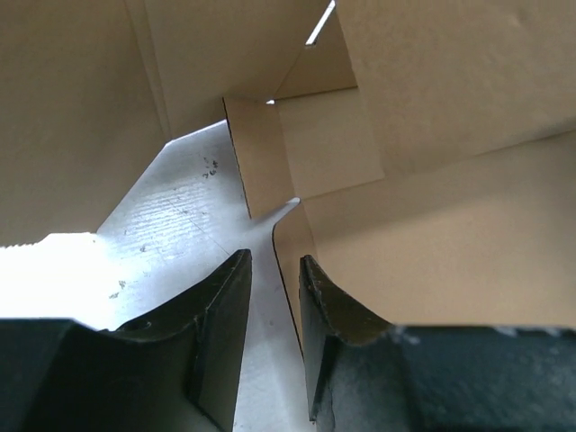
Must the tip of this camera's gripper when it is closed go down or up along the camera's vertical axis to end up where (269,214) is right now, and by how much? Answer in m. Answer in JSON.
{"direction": "up", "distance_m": 0.020}

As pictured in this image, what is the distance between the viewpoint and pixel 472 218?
0.253 metres

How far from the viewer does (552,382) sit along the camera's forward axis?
0.030m

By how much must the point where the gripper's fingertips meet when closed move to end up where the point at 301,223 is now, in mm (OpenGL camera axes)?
(14, 15, -62)

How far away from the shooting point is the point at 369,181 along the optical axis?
0.735 ft

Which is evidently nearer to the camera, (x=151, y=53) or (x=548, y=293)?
(x=151, y=53)

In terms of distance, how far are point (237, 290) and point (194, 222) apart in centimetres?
8.8

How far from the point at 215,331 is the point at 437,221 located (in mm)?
199

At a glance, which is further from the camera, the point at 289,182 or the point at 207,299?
the point at 289,182

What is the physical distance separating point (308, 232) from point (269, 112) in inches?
2.87

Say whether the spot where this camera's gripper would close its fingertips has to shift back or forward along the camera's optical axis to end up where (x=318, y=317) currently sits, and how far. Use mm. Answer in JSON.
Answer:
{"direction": "back", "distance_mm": 67}

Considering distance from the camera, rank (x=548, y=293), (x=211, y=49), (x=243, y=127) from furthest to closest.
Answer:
(x=548, y=293) → (x=243, y=127) → (x=211, y=49)

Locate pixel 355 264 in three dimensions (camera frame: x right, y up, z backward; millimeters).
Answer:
(43, -27, -220)

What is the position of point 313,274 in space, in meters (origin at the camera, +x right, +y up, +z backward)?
(0.009, -0.018, -0.114)

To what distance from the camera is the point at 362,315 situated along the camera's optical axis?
0.083 m

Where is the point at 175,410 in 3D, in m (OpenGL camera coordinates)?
(-0.019, -0.033, -0.061)

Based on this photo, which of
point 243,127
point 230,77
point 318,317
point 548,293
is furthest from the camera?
point 548,293

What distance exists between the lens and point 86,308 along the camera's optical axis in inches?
6.63

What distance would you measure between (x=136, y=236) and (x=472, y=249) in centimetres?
22.0

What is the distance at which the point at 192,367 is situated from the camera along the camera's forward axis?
0.064 m

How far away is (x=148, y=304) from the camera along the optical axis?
0.585 feet

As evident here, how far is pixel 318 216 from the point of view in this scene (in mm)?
215

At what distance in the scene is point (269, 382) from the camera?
19.5cm

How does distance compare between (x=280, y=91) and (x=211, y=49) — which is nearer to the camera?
(x=211, y=49)

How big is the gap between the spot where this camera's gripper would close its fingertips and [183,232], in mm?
63

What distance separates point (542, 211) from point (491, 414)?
31.2 centimetres

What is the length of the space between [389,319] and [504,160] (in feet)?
0.510
